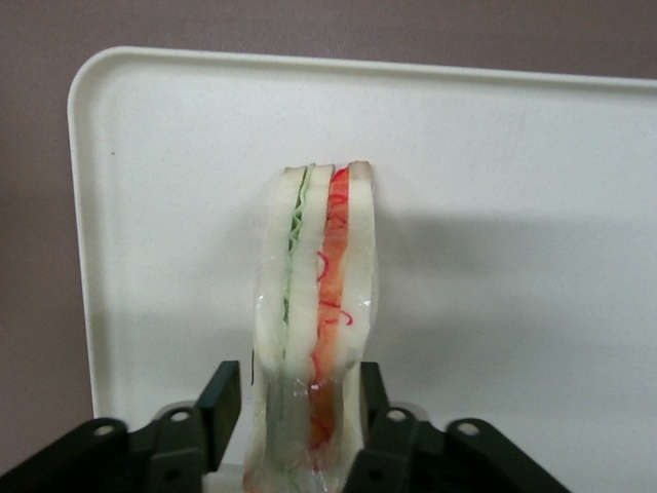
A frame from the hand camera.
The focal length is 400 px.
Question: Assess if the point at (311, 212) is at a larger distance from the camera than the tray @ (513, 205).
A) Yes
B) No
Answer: B)

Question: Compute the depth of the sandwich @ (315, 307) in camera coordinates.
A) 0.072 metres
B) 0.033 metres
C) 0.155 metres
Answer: C)

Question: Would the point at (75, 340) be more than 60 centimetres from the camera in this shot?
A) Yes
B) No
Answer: B)

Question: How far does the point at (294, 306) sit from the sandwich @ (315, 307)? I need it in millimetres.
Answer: 9 millimetres

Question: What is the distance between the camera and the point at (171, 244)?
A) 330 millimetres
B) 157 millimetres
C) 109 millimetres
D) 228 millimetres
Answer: D)

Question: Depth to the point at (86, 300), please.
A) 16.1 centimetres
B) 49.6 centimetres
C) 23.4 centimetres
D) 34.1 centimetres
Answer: C)

